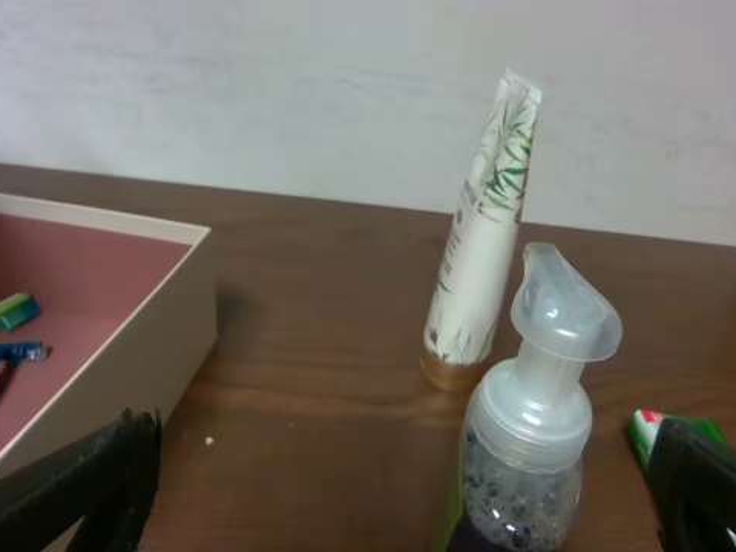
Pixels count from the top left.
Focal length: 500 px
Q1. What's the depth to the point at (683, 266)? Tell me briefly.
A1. The depth of the point at (683, 266) is 568 mm.

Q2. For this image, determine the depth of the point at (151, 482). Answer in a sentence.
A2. The camera's distance to the point at (151, 482) comes out to 97 mm.

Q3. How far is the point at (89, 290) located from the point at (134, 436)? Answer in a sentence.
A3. The point at (89, 290) and the point at (134, 436) are 327 mm apart.

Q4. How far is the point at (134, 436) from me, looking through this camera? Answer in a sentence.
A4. Measured from the camera, the point at (134, 436) is 90 mm away.

